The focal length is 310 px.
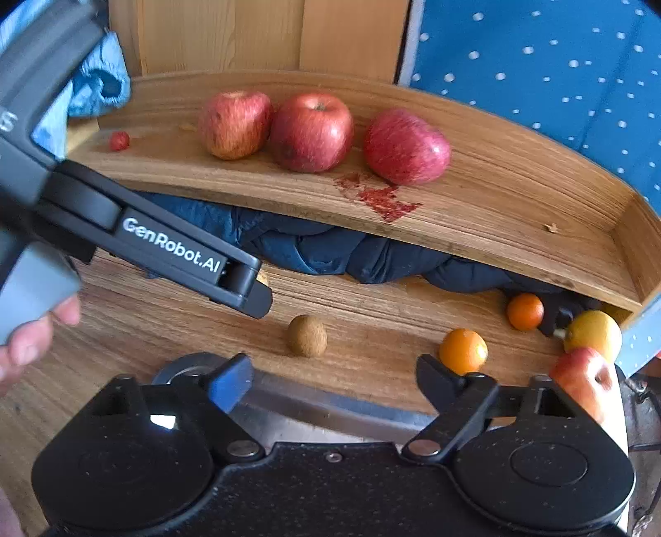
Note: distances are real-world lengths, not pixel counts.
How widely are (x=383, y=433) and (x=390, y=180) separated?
184mm

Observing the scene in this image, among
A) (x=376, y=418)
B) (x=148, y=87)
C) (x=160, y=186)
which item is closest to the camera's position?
(x=376, y=418)

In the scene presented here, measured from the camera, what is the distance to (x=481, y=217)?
22.4 cm

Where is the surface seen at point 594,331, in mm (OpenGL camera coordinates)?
(219, -39, -189)

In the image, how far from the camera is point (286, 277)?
0.252 m

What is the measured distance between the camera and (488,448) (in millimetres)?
52

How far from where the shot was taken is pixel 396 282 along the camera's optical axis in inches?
10.25

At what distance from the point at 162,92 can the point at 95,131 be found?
0.457 feet

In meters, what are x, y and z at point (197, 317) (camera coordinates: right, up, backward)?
(-0.104, -0.025, -0.218)

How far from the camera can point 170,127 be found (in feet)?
0.910

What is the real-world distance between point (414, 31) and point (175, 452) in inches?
11.72

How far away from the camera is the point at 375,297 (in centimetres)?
24.8

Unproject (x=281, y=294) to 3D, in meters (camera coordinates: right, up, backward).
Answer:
(-0.041, -0.007, -0.241)

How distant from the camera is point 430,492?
4.4 cm

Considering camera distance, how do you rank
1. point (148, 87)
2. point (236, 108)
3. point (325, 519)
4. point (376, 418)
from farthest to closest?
point (148, 87) → point (236, 108) → point (376, 418) → point (325, 519)

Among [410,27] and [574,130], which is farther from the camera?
[574,130]

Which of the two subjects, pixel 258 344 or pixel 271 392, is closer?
pixel 271 392

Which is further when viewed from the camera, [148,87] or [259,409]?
[148,87]

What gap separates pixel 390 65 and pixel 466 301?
0.220 metres

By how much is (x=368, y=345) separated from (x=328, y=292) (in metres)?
0.055

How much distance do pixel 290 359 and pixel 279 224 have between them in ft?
0.333

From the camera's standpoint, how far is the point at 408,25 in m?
0.184

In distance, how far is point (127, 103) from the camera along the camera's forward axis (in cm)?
25.8
